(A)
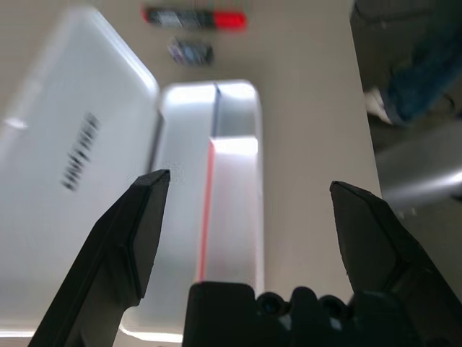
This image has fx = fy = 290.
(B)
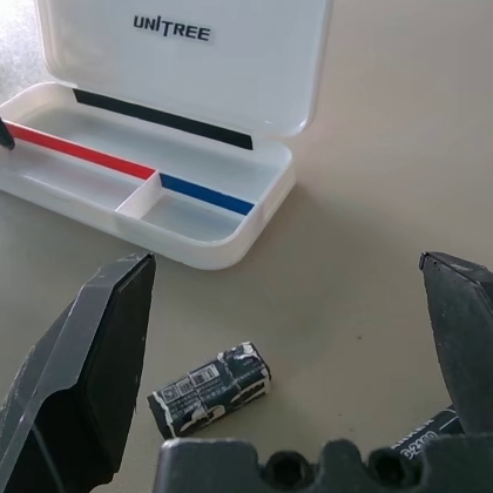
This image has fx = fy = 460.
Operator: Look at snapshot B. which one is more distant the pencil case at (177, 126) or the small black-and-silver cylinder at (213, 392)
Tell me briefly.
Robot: That would be the pencil case.
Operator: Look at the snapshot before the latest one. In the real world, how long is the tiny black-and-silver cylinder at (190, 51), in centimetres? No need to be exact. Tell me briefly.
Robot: 5 cm, roughly.
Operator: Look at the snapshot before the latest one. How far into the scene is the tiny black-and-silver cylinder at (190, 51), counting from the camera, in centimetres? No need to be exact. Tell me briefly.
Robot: About 29 cm.
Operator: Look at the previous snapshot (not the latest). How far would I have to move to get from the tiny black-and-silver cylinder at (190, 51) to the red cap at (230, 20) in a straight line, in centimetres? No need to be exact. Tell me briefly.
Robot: Best guess: 6 cm.
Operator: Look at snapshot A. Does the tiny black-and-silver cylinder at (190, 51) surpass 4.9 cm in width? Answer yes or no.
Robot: no
